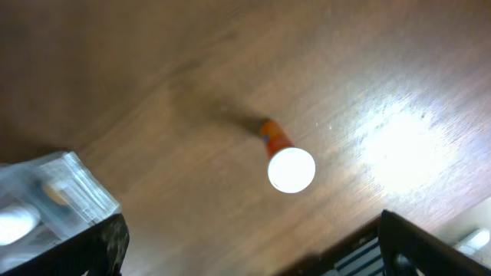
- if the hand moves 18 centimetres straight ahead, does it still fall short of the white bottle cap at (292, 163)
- No
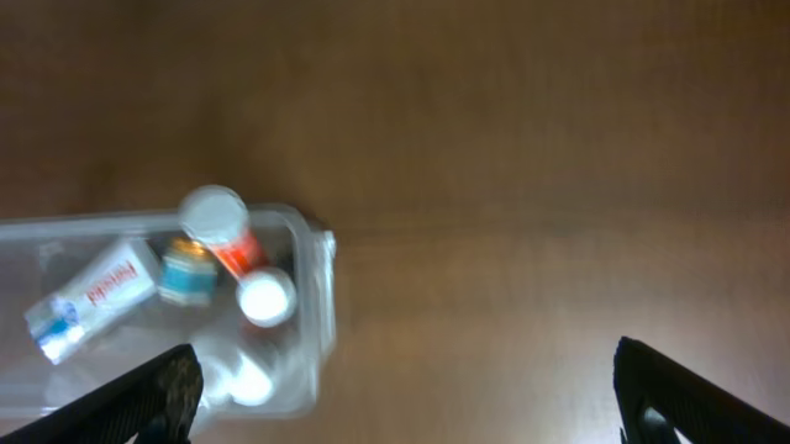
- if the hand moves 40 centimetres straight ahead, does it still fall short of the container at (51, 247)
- No
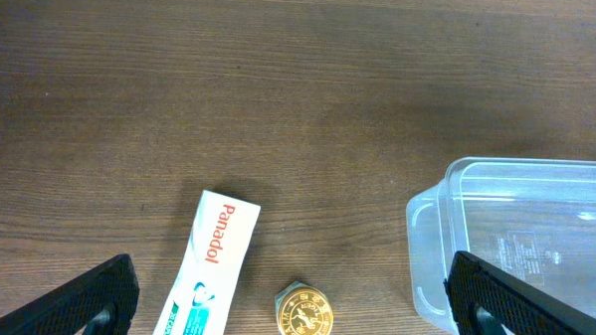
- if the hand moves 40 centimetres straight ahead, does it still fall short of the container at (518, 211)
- No
